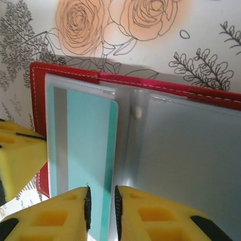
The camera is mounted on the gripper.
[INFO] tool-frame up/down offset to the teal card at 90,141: Up by 1.8 cm.
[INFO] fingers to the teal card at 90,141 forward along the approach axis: 1.9 cm.
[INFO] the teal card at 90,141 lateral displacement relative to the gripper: Left by 0.7 cm.
